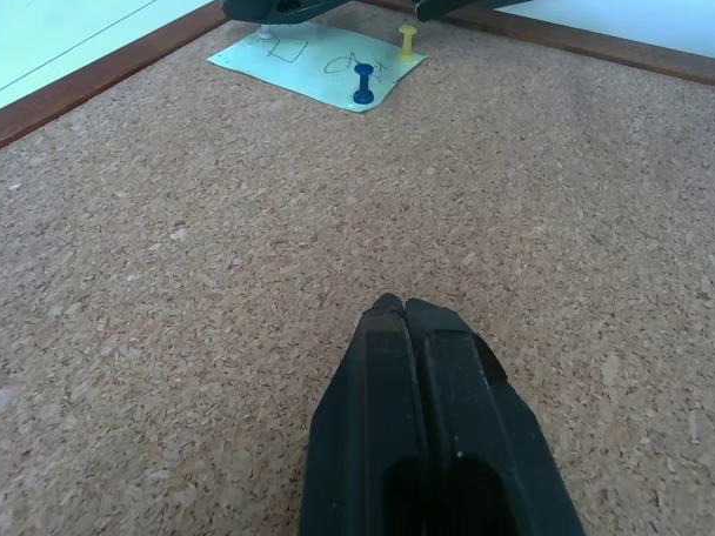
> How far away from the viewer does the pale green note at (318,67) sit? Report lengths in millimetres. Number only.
185
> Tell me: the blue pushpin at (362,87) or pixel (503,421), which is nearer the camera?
pixel (503,421)
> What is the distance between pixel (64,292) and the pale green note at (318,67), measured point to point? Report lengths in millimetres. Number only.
124
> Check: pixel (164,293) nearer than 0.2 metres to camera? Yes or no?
yes
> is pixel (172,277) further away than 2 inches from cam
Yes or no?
yes
